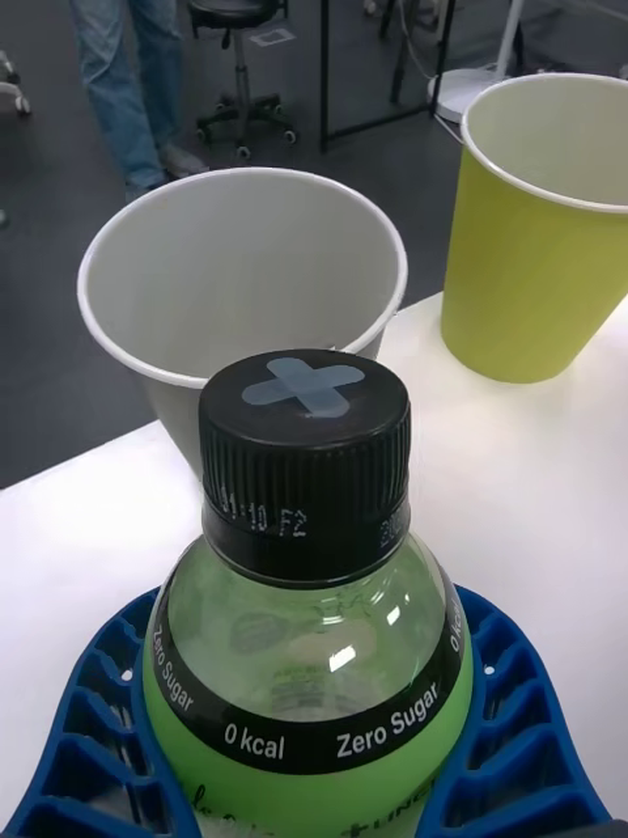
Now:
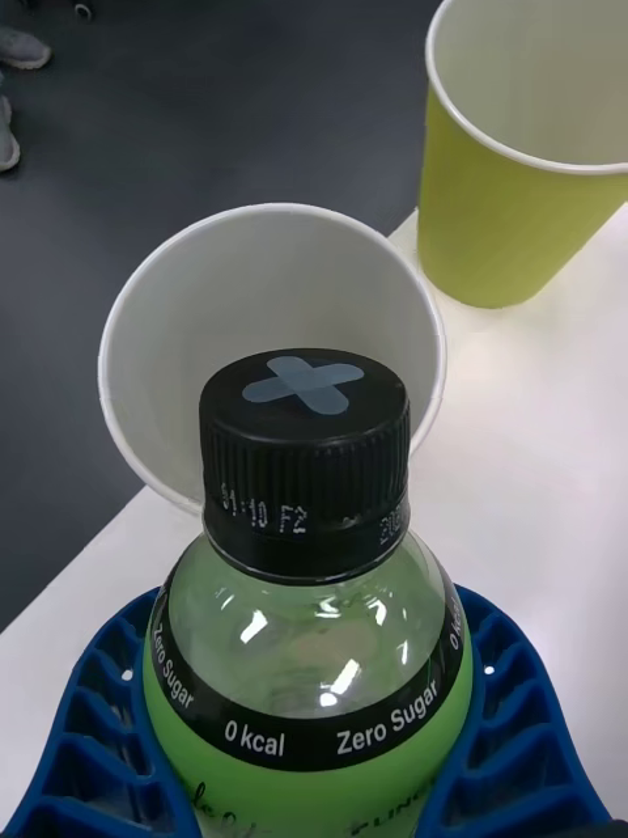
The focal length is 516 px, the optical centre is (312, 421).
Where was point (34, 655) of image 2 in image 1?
out of view
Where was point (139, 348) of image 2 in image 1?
[140, 255]
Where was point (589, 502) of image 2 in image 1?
[557, 586]
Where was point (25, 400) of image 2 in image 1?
[68, 419]
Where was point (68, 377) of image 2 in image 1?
[113, 411]
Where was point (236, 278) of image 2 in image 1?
[250, 243]
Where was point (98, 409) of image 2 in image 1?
hidden
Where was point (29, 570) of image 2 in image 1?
out of view
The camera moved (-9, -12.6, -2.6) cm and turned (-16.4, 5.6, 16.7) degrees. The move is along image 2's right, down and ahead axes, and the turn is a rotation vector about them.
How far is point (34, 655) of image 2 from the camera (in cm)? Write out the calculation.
In image 1: out of view, so can't triangulate
Depth ~ 47.3 cm
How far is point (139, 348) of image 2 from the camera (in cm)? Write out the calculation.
In image 1: (140, 255)
Lens distortion: small
With the camera's turn undone = (140, 255) rotated by (16.4, -5.6, -16.7) degrees = (-19, 139)
Shift in y = 139 - 348 = -209 px
Pixels from centre = 139 - 421 = -282 px
Depth = (focal length * move down - pixels from centre * move ahead) / shift = (516 * (-12.6) - (-282) * (-2.6)) / (-209) = (-6501.6 - 733.2) / (-209) = -7234.8 / (-209) = 34.6 cm
